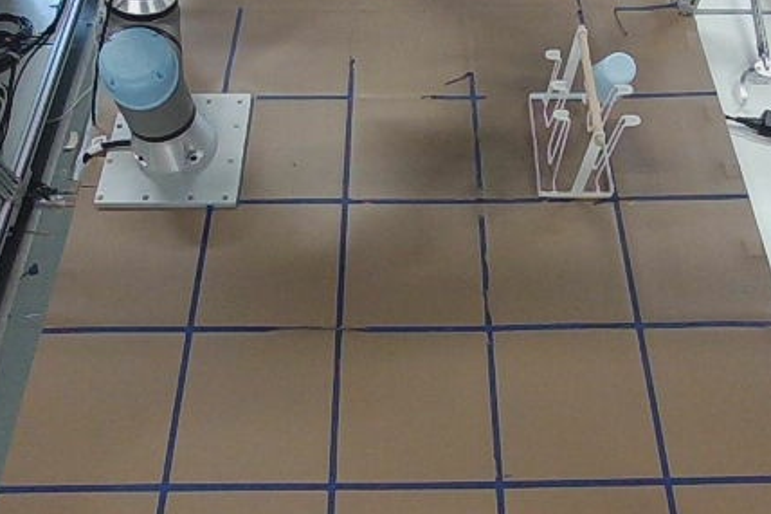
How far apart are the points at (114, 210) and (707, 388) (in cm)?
102.4
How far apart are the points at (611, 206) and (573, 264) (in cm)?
13.7
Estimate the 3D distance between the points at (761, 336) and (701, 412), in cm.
16.8
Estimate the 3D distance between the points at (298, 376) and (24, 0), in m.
2.116
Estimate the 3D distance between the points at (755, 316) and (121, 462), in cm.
99.5
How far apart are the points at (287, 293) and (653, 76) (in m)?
0.826
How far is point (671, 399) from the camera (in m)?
0.999
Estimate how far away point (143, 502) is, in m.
0.935
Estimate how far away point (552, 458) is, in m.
0.959
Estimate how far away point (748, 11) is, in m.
1.484
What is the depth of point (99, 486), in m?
0.948
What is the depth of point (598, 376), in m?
1.021
